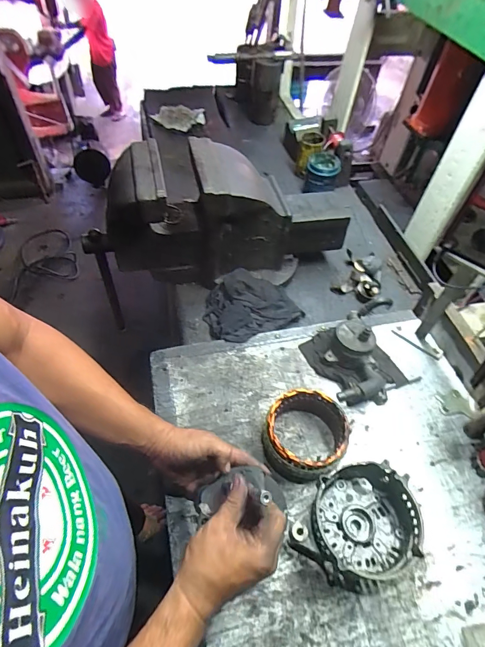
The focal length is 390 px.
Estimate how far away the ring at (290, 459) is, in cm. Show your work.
Edges: (304, 389), (304, 483)
True size ≈ 15.3 cm
Apparent size = 483 - 389 = 94 px
Depth = focal length × true size / apparent size = 390 × 15.3 / 94 = 63.5 cm
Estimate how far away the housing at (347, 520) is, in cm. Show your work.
Edges: (288, 528), (423, 528)
True size ≈ 19.2 cm
Apparent size = 423 - 288 = 135 px
Depth = focal length × true size / apparent size = 390 × 19.2 / 135 = 55.5 cm
